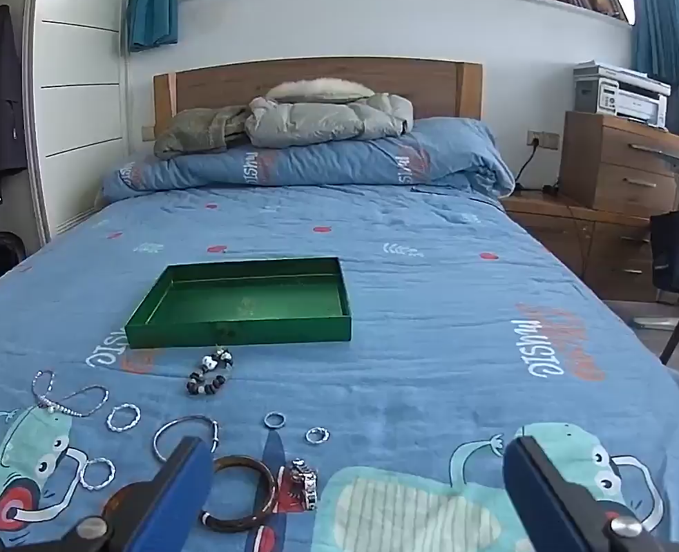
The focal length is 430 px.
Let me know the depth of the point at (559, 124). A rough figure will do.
183 cm
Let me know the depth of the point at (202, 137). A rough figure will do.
148 cm
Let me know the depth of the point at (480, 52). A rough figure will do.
174 cm
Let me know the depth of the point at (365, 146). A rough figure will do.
149 cm
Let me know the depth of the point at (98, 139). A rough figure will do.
176 cm
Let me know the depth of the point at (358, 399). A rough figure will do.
43 cm
